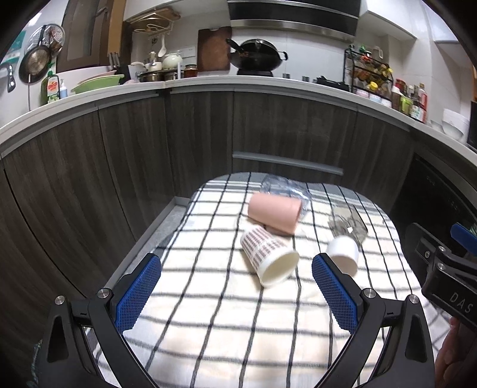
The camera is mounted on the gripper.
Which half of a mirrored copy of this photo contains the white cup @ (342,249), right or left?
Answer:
left
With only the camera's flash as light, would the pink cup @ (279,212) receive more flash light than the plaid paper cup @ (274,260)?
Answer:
no
